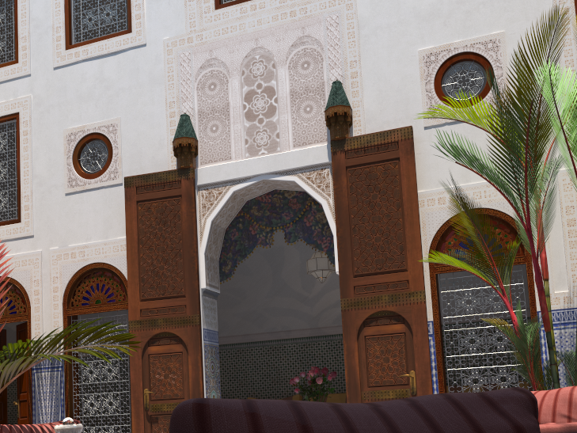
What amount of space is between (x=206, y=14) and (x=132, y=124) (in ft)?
3.36

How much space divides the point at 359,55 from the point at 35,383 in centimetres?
358

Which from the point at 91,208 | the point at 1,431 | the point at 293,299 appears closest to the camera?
the point at 1,431

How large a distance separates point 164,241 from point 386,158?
5.78ft

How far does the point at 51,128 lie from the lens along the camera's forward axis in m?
6.01

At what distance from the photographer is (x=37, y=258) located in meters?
5.75

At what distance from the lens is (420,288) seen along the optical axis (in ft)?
15.1

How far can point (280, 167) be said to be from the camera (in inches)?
205

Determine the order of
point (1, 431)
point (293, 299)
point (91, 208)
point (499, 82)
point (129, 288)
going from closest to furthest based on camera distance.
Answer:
point (1, 431) < point (499, 82) < point (129, 288) < point (91, 208) < point (293, 299)

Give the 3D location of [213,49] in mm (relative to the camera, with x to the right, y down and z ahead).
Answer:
(-583, -1266, 5647)

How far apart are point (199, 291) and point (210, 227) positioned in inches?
19.4

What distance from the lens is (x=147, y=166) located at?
5607 mm

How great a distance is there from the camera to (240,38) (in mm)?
5590

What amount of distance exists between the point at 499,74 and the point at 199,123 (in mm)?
2204

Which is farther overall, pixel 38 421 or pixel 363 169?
pixel 38 421

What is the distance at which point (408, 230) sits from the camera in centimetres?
473

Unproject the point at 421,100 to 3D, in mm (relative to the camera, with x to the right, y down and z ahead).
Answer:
(912, -782, 5003)

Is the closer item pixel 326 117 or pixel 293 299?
pixel 326 117

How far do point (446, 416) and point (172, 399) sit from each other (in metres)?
4.37

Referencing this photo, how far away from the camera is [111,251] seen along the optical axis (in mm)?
5531

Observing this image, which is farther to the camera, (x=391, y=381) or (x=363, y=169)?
(x=363, y=169)

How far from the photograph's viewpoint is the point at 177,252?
5255mm

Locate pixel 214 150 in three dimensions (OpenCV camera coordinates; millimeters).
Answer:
(-562, -489, 5433)
